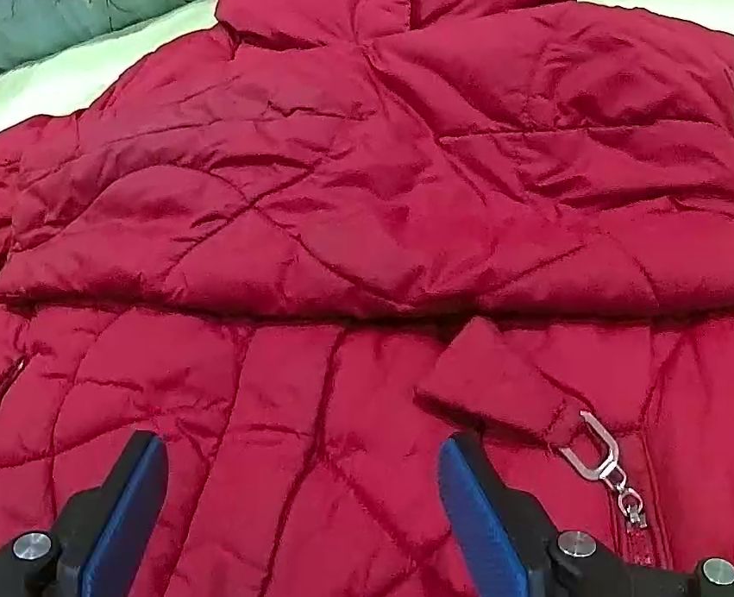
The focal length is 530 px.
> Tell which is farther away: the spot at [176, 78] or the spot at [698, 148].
The spot at [176, 78]
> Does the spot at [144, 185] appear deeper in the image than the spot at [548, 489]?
Yes
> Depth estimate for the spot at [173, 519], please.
18.1 centimetres
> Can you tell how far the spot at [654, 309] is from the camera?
18.1 centimetres
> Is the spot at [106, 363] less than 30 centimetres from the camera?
Yes
